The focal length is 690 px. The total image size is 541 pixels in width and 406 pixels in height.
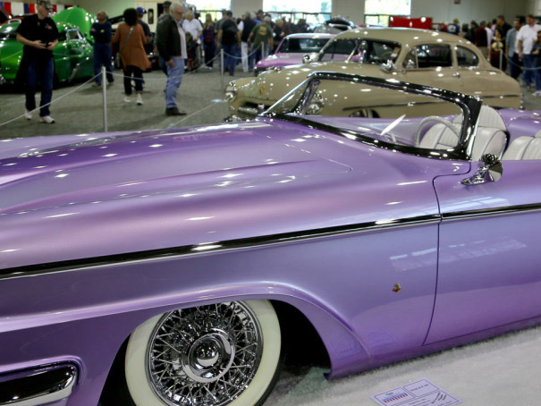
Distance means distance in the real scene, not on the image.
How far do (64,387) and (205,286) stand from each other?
0.48 meters

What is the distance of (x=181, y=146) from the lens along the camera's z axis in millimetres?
2991

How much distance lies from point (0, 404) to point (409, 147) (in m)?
1.69

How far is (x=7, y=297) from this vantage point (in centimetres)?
201

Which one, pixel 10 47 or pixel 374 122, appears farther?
pixel 10 47

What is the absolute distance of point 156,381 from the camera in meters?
2.33

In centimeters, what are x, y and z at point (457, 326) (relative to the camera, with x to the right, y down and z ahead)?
(74, 49, 269)

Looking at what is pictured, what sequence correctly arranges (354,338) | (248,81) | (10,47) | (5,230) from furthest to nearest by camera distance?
1. (10,47)
2. (248,81)
3. (354,338)
4. (5,230)

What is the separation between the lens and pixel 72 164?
2.82 meters

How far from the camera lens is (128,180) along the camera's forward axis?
258 cm

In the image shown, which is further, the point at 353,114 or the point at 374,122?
the point at 353,114

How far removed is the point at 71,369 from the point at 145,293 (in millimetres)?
287

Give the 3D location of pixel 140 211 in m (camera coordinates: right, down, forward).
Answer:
(-0.40, 0.02, 2.23)

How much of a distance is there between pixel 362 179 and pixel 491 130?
75 centimetres

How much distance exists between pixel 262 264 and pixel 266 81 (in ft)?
18.2

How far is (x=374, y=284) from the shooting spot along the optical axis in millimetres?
2429

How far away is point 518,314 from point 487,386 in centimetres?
34

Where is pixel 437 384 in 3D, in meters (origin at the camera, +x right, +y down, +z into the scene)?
(0.67, 0.73, 2.75)

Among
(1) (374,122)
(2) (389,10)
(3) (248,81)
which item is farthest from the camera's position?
(2) (389,10)

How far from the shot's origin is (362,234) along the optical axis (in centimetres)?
239

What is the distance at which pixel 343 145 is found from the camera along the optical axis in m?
2.89

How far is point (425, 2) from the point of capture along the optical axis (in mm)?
31330

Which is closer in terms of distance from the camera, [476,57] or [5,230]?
[5,230]
